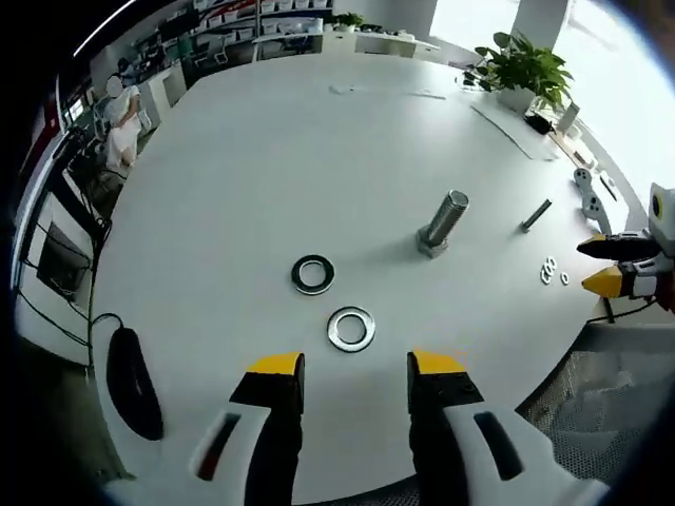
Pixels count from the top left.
At what distance from the camera does the large threaded stud located at (443, 225) appear?
Answer: roughly 0.170 m
At what distance from the camera does the spot at pixel (271, 112) appear?
Answer: roughly 0.324 m
At what distance from the camera does the spot at pixel (223, 99) appear?
Answer: roughly 0.373 m
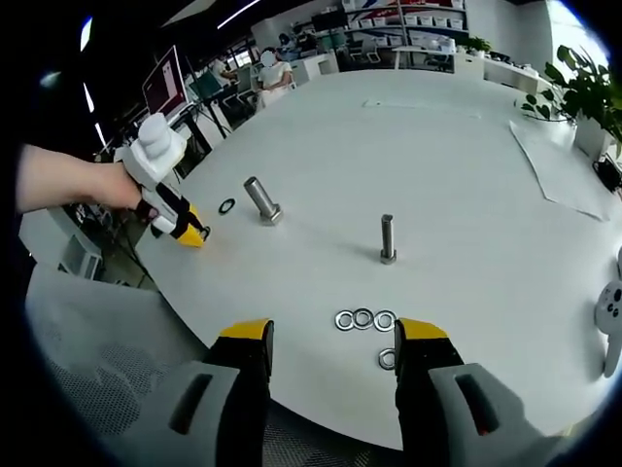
At what distance from the camera does the round white table located at (466, 175) appear?
Answer: roughly 0.233 m
At what distance from the camera does the slimmer stud located at (387, 238) appear?
Answer: roughly 0.168 m
At what distance from the camera does the spot at pixel (168, 296) appear?
Answer: roughly 0.243 m
